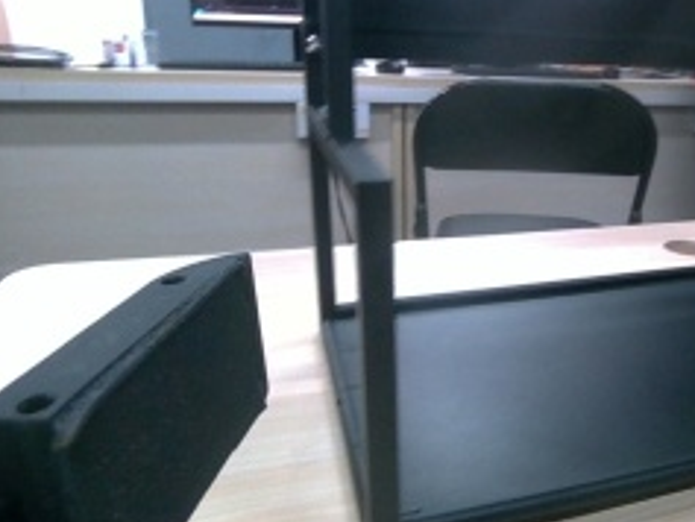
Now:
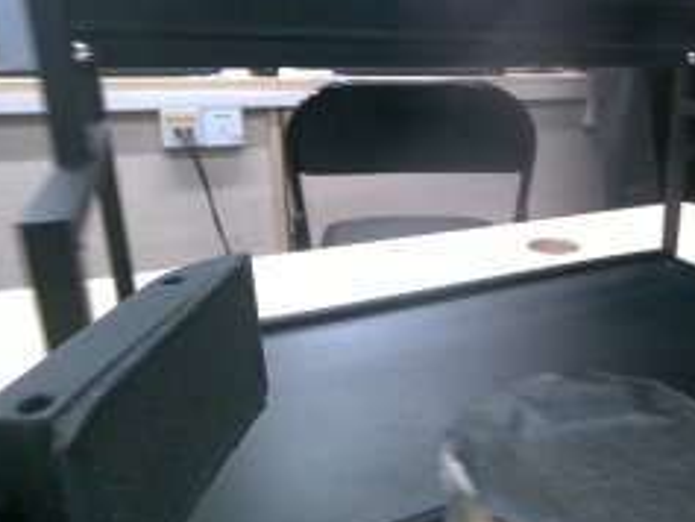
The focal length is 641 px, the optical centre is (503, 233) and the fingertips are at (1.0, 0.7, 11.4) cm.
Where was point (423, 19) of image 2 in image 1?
[590, 20]
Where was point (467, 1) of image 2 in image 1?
[627, 3]
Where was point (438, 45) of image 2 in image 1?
[604, 46]
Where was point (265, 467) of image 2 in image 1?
[436, 428]
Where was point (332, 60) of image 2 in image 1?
[498, 55]
